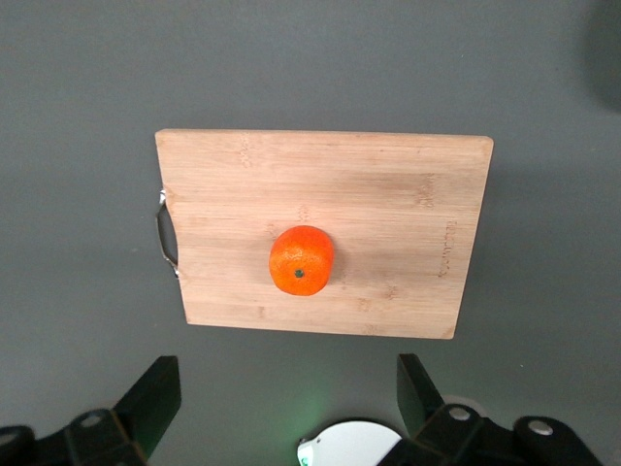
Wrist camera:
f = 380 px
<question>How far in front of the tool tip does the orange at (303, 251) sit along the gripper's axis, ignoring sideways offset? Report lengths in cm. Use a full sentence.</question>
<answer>The fingertips would come level with the orange at (303, 251) after a forward move of 20.5 centimeters.</answer>
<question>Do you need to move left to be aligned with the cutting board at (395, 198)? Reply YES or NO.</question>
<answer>NO</answer>
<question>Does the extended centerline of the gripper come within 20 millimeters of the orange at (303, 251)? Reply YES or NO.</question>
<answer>NO</answer>
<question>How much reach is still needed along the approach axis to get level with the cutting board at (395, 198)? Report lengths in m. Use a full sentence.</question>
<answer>The approach depth from the fingertips to the cutting board at (395, 198) is about 0.228 meters.</answer>
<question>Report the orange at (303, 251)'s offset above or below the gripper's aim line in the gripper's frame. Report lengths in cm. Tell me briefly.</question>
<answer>You'd move 3.0 centimeters up.</answer>
